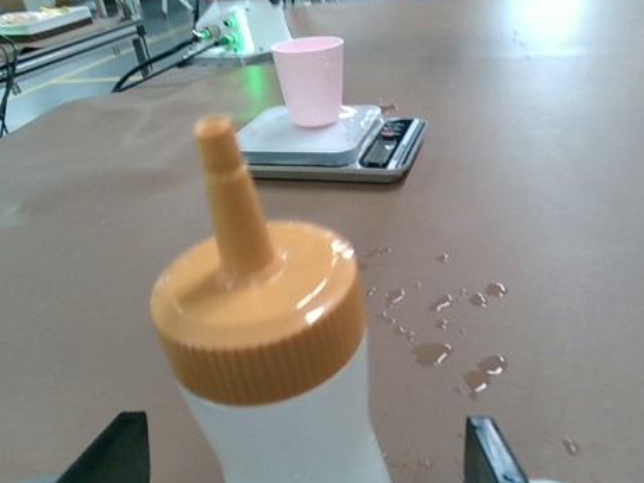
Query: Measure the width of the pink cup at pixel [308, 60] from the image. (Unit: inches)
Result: Roughly 2.5 in.
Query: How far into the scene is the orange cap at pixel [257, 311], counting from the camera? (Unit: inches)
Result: Roughly 4.7 in.
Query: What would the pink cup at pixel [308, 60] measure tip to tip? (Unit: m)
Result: Roughly 0.099 m.
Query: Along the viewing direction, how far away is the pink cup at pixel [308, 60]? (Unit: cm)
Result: Roughly 53.9 cm.
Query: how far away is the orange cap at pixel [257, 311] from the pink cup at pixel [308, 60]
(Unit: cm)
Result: Roughly 45.9 cm.
